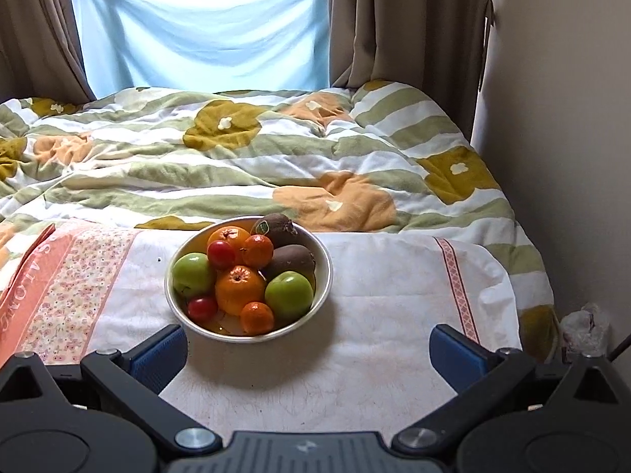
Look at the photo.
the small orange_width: 4 centimetres
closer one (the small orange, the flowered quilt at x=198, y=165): the small orange
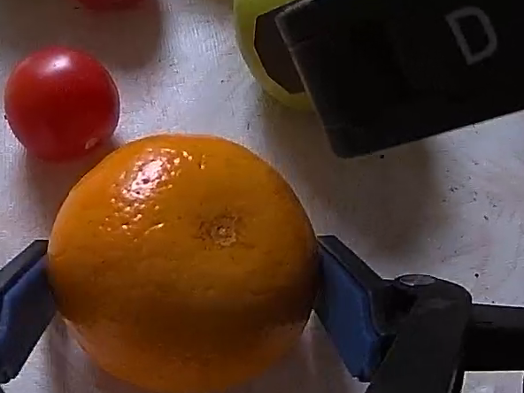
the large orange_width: 5 centimetres
